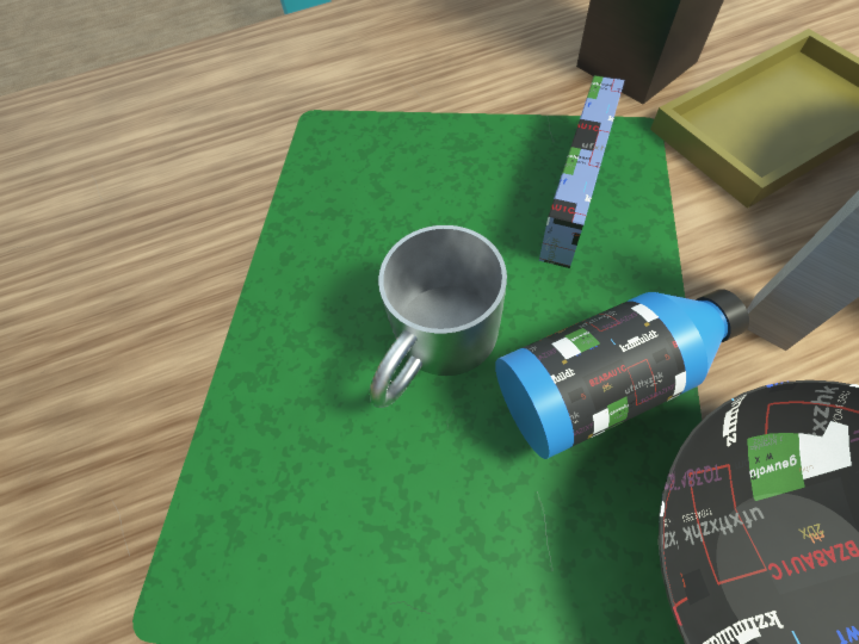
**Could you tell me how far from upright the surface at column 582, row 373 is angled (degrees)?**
81

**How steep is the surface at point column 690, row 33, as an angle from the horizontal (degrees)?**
90

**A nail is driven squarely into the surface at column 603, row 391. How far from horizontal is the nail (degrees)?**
57

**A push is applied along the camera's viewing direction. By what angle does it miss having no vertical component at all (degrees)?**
62

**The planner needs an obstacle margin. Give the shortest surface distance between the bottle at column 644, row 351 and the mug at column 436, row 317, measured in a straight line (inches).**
0.5

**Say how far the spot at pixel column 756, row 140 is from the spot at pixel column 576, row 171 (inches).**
7.0

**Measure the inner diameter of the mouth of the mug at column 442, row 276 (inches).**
2.7

